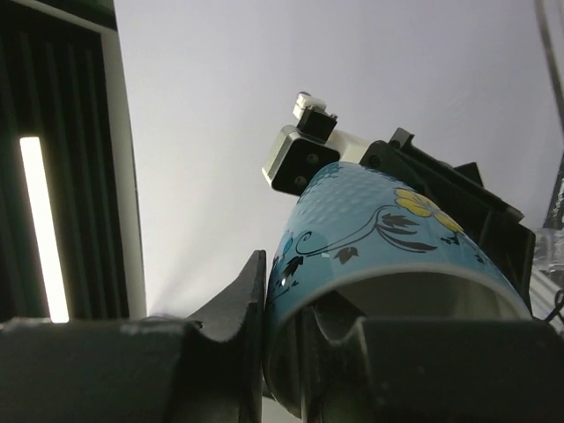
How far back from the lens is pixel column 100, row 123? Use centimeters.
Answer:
238.3 cm
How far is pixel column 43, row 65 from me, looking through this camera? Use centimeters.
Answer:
197.0 cm
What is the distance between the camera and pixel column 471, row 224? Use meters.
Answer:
0.207 m
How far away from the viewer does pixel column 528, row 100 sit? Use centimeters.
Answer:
67.9 cm
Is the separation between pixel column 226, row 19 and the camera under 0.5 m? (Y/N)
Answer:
N
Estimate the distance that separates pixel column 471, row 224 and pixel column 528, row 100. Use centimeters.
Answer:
64.4 cm
